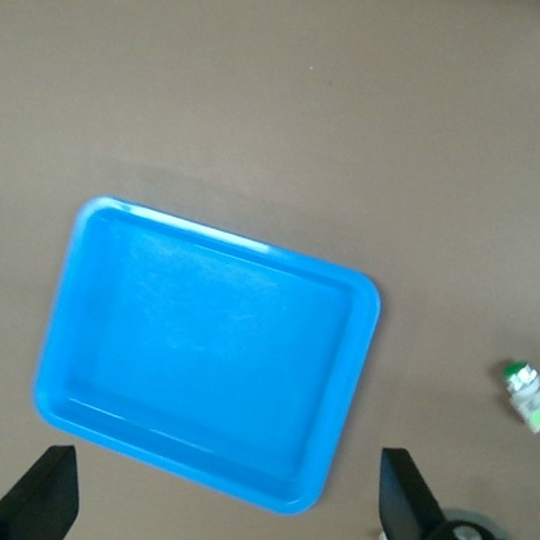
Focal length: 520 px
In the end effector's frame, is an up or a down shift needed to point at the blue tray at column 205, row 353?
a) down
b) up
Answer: a
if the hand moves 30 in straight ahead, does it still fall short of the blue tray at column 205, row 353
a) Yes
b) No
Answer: b
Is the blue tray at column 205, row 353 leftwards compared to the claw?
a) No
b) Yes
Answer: b
